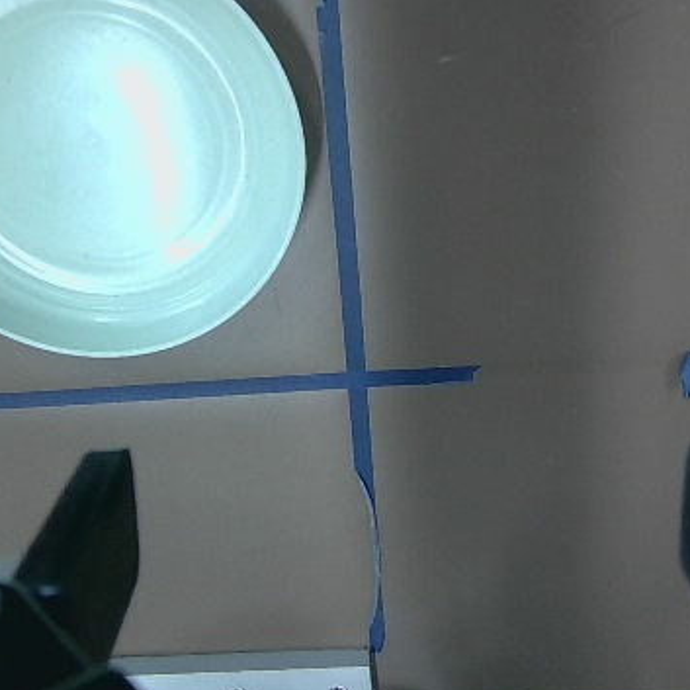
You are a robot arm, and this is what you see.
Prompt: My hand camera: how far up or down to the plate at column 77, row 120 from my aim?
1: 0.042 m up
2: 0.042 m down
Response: 1

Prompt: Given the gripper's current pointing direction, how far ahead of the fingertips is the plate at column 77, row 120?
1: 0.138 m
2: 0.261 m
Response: 2

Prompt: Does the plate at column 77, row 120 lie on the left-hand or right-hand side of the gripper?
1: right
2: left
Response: 2

